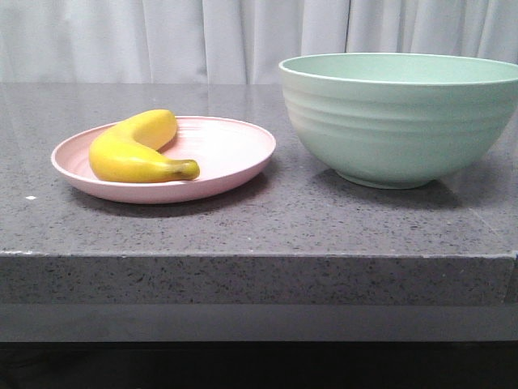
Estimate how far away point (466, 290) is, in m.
0.260
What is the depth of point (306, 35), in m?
0.802
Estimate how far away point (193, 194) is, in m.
0.292
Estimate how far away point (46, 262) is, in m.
0.253
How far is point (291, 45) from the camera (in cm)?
82.4
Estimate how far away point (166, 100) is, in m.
0.849
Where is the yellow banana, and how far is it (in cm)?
(129, 151), 28.5 cm
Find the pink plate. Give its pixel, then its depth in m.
(229, 150), 0.429 m
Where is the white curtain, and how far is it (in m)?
(42, 41), 0.805 m
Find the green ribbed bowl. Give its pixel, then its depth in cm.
(379, 121), 27.0 cm
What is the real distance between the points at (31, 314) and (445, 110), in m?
0.324
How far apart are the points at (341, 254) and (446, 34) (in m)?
0.730
